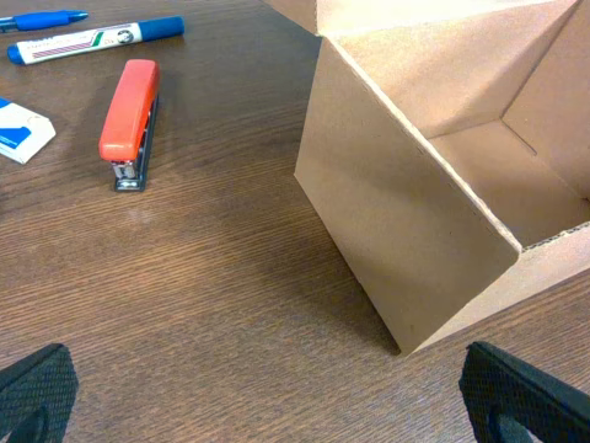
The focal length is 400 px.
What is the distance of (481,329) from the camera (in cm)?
22.5

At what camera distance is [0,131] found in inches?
9.32

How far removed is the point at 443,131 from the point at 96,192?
0.252 m

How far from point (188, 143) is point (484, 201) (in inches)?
8.22

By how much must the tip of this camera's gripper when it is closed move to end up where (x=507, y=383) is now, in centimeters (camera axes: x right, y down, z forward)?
(4.8, -0.2, -1.4)

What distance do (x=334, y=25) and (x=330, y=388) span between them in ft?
0.580

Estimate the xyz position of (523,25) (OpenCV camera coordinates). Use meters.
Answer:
(0.141, -0.122, 0.253)

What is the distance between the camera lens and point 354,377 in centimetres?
20.0

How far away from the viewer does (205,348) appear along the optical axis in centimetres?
19.7

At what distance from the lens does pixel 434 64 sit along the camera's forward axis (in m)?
0.245

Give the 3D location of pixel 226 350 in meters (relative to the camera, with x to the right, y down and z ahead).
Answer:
(-0.034, 0.064, 0.198)

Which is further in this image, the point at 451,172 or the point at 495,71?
the point at 495,71

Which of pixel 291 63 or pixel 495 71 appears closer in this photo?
pixel 495 71

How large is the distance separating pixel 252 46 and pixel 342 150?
20.0 centimetres

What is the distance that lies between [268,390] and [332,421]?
0.108 ft

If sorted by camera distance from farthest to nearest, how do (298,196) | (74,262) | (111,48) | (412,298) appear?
(111,48) > (298,196) > (74,262) > (412,298)

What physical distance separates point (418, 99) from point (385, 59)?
0.054m

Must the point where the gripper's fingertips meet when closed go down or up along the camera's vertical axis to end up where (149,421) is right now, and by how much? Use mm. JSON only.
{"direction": "down", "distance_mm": 56}

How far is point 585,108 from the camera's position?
0.896 ft

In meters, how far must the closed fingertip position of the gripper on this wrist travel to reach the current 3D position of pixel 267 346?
0.112

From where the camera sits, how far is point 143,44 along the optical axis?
331mm

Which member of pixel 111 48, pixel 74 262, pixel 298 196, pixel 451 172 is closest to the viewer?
pixel 451 172

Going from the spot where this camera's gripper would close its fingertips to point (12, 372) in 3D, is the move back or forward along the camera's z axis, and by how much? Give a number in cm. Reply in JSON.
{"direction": "back", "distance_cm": 2.2}

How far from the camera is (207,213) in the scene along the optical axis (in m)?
0.243

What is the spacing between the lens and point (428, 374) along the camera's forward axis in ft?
0.677

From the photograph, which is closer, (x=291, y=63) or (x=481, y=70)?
(x=481, y=70)

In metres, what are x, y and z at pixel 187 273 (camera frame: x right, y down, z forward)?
(-0.060, 0.029, 0.218)
